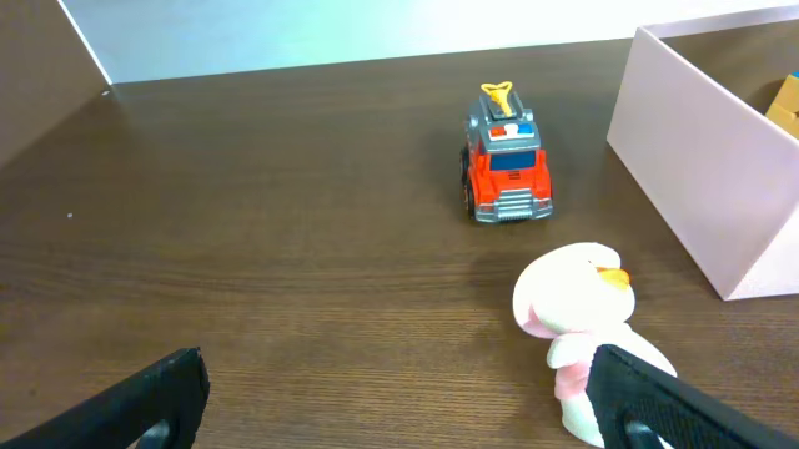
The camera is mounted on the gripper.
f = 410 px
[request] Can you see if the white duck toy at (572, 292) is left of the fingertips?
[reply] Nope
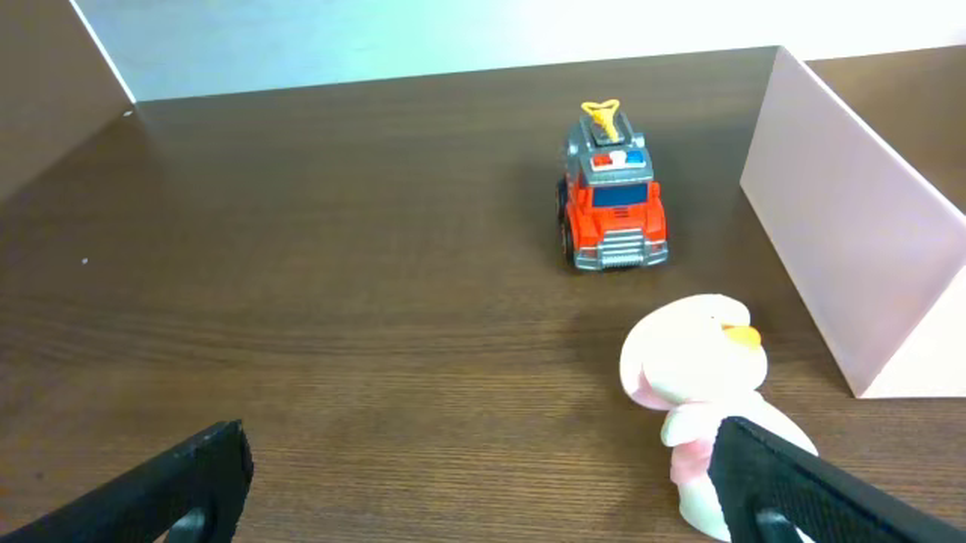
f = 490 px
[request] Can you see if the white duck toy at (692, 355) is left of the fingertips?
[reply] Nope
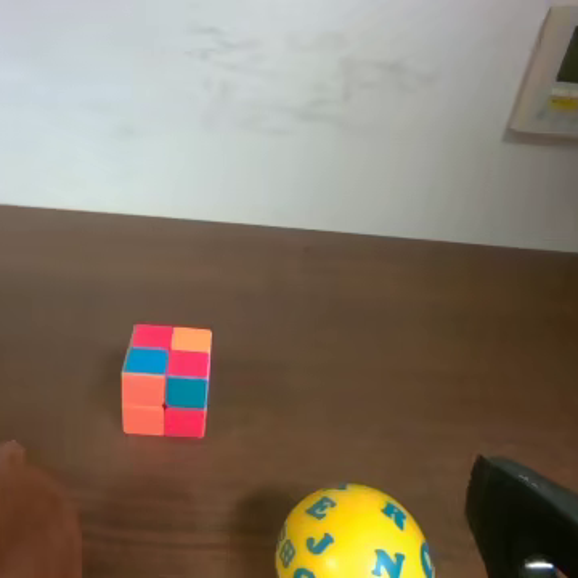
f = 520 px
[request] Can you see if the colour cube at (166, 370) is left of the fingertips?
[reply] Yep
